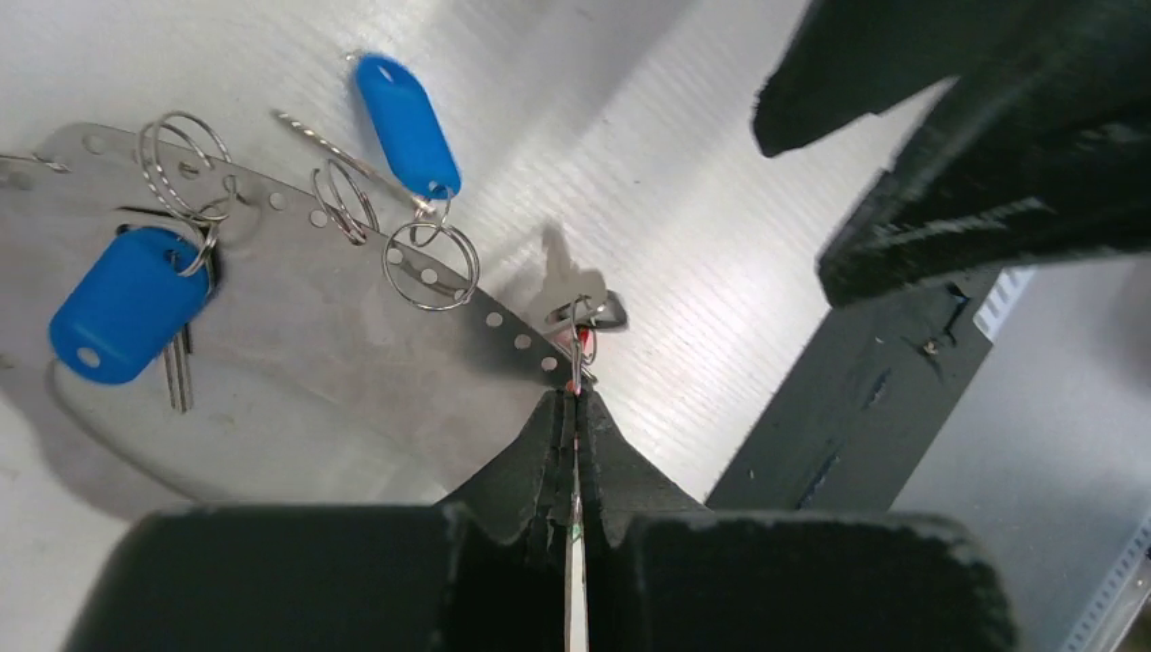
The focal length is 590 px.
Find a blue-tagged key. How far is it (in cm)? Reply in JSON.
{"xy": [133, 302], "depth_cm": 14.4}
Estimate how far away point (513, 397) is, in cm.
21.1
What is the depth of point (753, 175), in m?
0.236
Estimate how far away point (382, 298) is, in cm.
18.3
